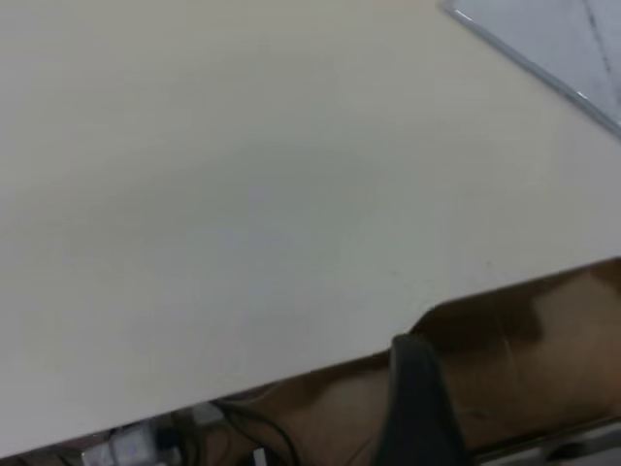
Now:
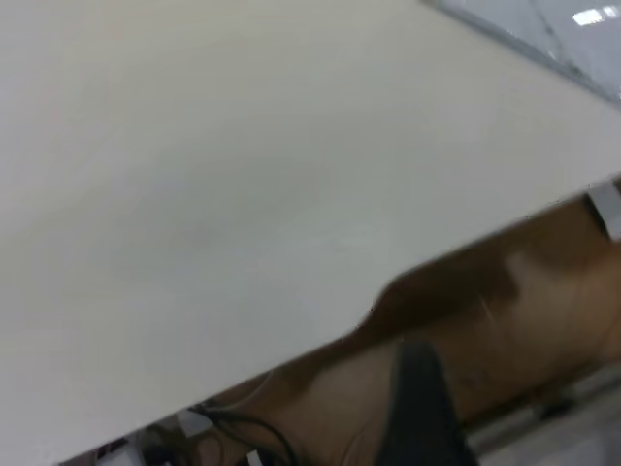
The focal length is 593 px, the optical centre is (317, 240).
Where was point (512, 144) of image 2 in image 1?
[566, 195]
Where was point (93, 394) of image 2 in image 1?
[148, 369]
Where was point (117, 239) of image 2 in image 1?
[189, 231]
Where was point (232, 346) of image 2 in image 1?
[279, 344]
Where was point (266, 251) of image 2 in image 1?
[321, 263]
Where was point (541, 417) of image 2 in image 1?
[548, 458]
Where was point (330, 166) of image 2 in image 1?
[391, 192]
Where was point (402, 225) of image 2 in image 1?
[451, 257]
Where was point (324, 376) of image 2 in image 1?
[338, 387]
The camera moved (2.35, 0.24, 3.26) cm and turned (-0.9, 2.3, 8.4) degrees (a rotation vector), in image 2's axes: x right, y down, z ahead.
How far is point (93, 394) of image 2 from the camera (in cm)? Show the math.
Match in image 1: (148, 369)
Lens distortion: small
Without the rotation = (148, 369) rotated by (0.9, -2.3, -8.4) degrees = (143, 386)
Shift in x = 143 - 93 = 50 px
Pixels from centre = 143 - 317 = -174 px
Depth = (focal length * move right - pixels from centre * move ahead) / shift = (593 * 2.35 - (-174) * 3.26) / 50 = (1393.55 - (-567.24)) / 50 = 1960.79 / 50 = 39.2 cm
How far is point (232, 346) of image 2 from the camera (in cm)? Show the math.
Match in image 1: (279, 344)
Lens distortion: small
Without the rotation = (279, 344) rotated by (0.9, -2.3, -8.4) degrees = (270, 341)
Shift in x = 270 - 232 = 38 px
Pixels from centre = 270 - 317 = -47 px
Depth = (focal length * move right - pixels from centre * move ahead) / shift = (593 * 2.35 - (-47) * 3.26) / 38 = (1393.55 - (-153.22)) / 38 = 1546.77 / 38 = 40.7 cm
